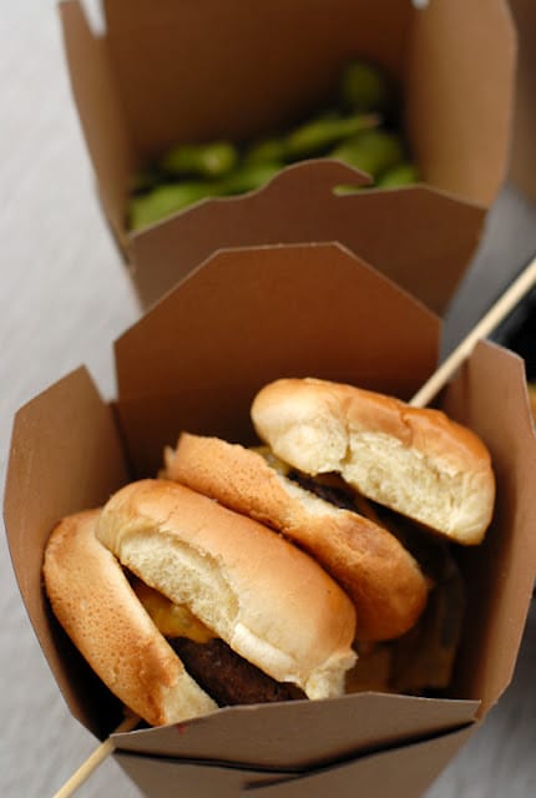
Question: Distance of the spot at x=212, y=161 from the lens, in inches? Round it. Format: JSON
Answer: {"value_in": 20}

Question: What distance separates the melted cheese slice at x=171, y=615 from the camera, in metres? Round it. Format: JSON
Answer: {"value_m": 0.36}

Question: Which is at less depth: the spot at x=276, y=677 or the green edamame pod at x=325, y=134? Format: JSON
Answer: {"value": "spot at x=276, y=677"}

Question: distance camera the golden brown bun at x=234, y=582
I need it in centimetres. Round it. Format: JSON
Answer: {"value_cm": 34}

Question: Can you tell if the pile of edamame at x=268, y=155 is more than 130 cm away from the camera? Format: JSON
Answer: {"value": false}

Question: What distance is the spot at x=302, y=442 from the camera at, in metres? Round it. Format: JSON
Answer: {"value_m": 0.36}

